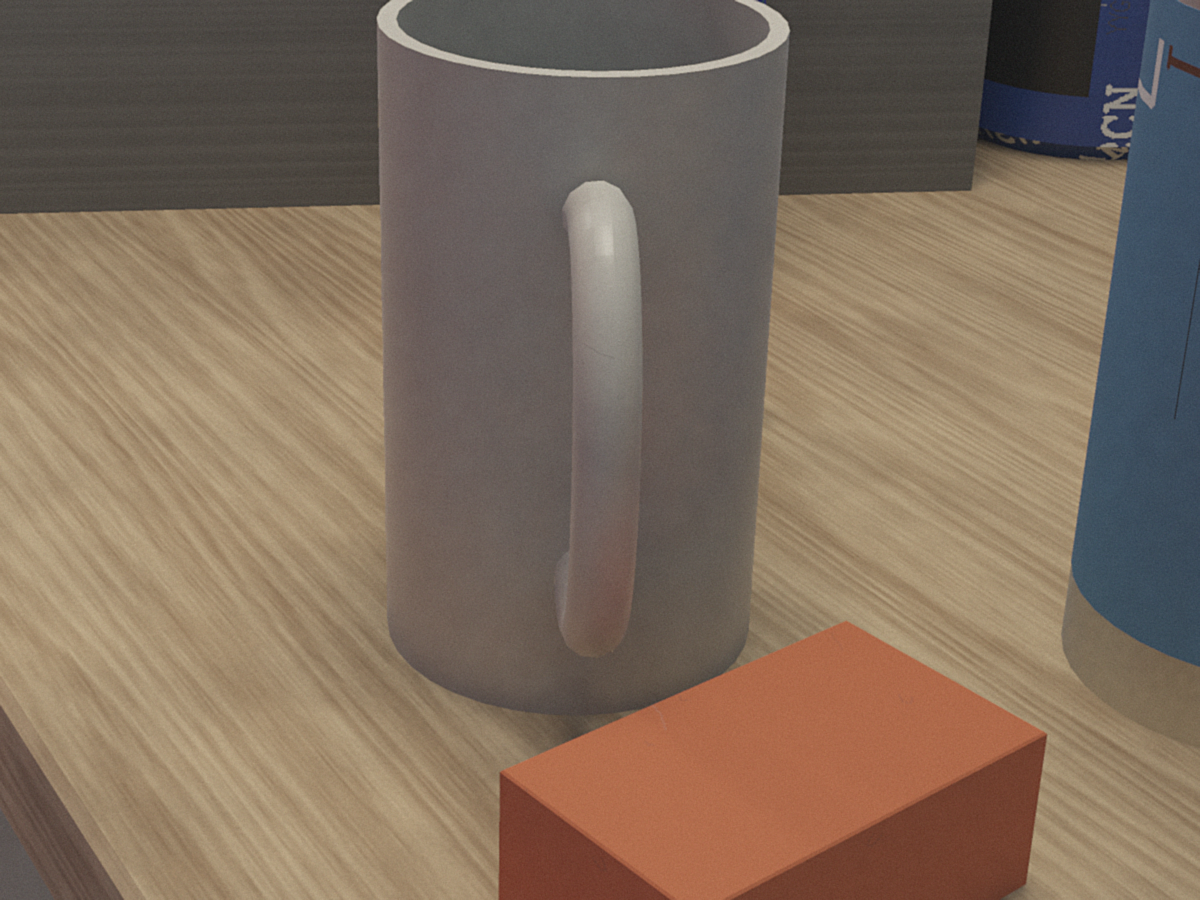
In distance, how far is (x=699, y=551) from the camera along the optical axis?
1.151 feet

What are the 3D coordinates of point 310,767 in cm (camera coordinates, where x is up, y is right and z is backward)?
(-5.1, -4.6, -33.9)

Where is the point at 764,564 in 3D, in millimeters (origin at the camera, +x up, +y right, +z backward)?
(-22, 31, -405)

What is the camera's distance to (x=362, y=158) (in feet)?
1.894

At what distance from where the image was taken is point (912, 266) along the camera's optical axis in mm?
552

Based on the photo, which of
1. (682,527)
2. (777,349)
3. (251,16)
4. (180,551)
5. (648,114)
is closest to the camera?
(648,114)

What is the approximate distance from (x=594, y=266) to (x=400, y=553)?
8.7cm

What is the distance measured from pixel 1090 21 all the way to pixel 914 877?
0.381 metres

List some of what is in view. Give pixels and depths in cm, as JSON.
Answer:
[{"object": "mug", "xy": [507, 339], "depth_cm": 32.8}]

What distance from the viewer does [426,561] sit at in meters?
0.354

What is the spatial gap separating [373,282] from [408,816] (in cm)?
22.7

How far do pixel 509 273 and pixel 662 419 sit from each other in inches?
1.36

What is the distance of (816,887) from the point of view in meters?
0.280

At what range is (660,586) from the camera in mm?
349

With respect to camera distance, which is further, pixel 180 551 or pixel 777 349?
pixel 777 349

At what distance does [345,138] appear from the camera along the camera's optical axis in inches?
22.60

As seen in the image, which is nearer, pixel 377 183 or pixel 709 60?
pixel 709 60

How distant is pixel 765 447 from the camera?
1.481 ft
